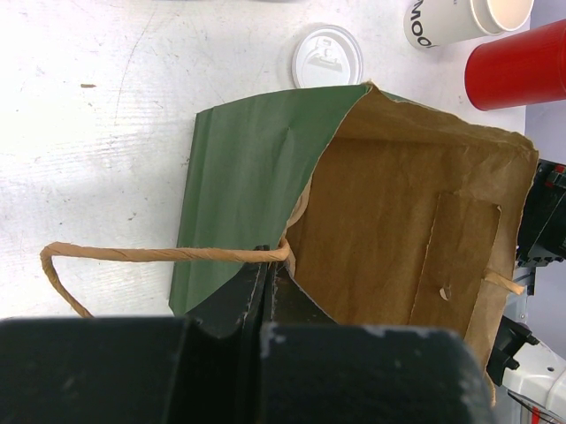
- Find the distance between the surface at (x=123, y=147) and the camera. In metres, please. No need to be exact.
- I'd estimate 0.34 metres.
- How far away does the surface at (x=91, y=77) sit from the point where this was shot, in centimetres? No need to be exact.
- Its depth is about 32 centimetres.
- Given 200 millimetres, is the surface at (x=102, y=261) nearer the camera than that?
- No.
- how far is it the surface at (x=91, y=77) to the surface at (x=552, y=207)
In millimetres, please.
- I'd say 434 millimetres.
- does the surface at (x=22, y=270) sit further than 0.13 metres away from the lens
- Yes.
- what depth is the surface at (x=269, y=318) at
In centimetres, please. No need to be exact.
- 8 centimetres, roughly.
